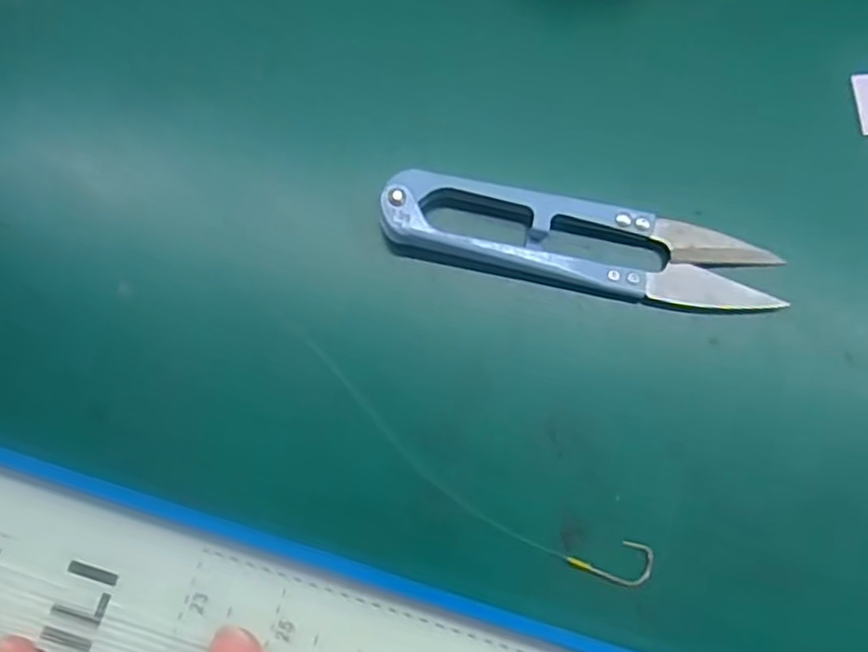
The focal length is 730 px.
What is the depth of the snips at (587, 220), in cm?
18.4
